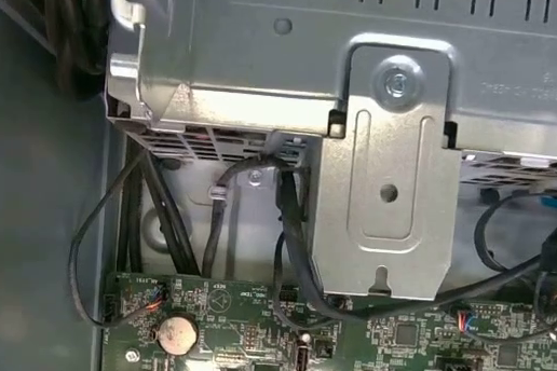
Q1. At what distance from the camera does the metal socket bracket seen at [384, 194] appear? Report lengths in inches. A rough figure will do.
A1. 6 in.

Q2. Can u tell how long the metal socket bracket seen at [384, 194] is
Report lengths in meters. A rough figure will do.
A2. 0.08 m.

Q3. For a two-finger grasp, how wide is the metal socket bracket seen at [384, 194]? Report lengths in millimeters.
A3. 50 mm.

